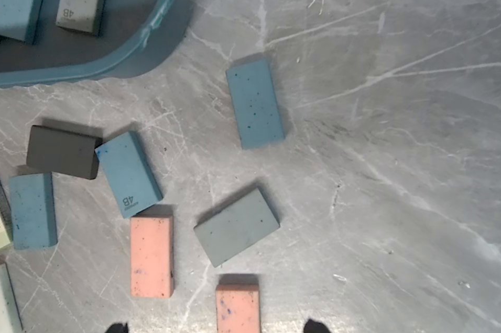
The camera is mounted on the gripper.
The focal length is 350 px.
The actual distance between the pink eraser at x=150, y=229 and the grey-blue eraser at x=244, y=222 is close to 5.6 centimetres.
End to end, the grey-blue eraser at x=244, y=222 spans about 4.4 centimetres.
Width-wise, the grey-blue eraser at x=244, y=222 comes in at 2.5 centimetres.
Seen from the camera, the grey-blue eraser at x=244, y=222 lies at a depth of 20.1 centimetres.
